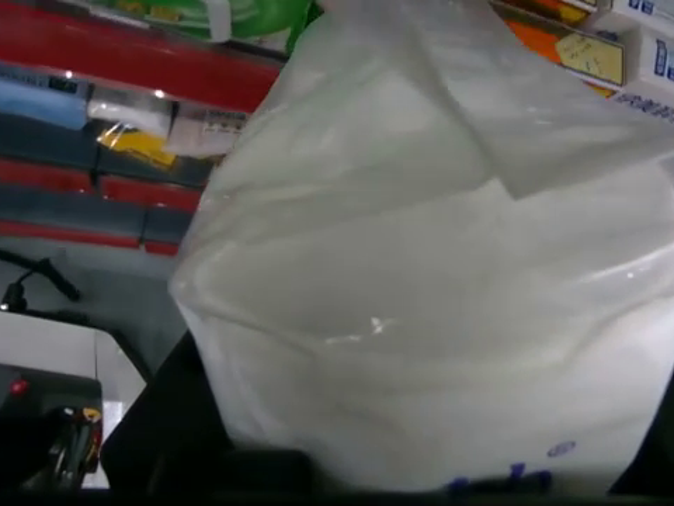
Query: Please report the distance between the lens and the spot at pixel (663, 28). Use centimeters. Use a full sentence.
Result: The camera is separated from the spot at pixel (663, 28) by 32.3 centimeters.
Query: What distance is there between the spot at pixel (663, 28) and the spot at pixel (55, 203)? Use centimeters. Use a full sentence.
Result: The spot at pixel (663, 28) and the spot at pixel (55, 203) are 108.3 centimeters apart.
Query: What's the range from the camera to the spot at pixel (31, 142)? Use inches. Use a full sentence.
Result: Relative to the camera, the spot at pixel (31, 142) sits at a depth of 26.2 inches.
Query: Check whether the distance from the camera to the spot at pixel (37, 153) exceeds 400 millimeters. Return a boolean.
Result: True
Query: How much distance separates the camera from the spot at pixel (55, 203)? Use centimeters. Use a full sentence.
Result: Relative to the camera, the spot at pixel (55, 203) sits at a depth of 101.8 centimeters.
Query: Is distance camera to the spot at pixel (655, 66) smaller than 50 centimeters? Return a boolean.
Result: True
